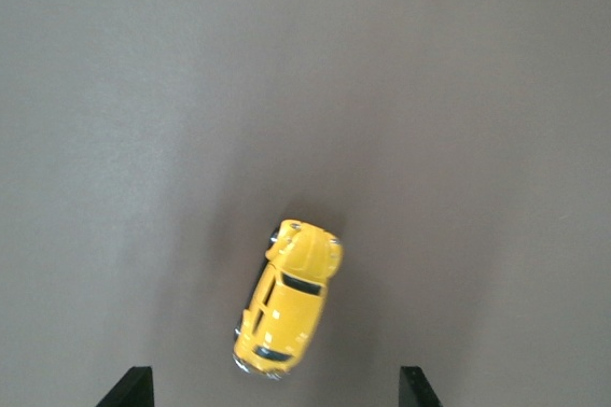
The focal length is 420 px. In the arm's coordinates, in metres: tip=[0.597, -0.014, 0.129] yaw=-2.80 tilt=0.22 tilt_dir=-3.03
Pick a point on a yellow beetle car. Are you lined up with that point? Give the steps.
Yellow beetle car: pixel (273, 334)
Going straight down, the gripper lands at: (249, 282)
Gap right in the picture ≈ 0.011 m
Gap up in the picture ≈ -0.026 m
Picture right, in the arm's axes = (cos(yaw), sin(yaw)) = (cos(-2.80), sin(-2.80)) = (-0.942, -0.335)
Picture up, in the arm's axes = (-sin(yaw), cos(yaw)) = (0.335, -0.942)
Move = gap right * picture right + gap up * picture up = 0.011 * (-0.942, -0.335) + (-0.026) * (0.335, -0.942) = (-0.019, 0.021) m
Goal = tip + move = (0.597, -0.014) + (-0.019, 0.021) = (0.578, 0.007) m
Distance to move = sqrt((-0.019)^2 + 0.021^2) = 0.028 m
Lined up (within 0.02 m)? 0.028 >= 0.02, so no
